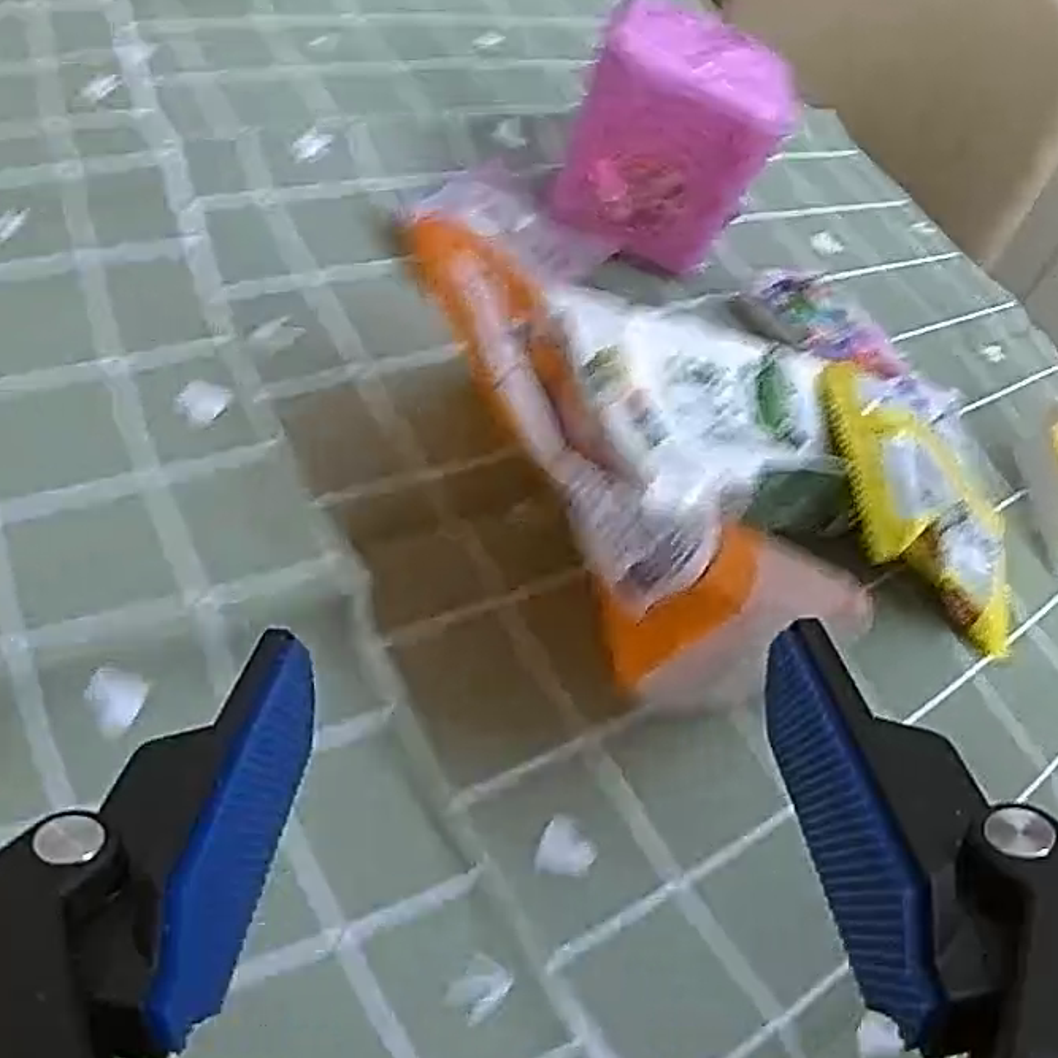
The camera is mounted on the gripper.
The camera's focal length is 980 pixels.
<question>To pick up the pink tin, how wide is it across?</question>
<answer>about 0.074 metres</answer>
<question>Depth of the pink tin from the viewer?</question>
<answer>about 0.353 metres</answer>
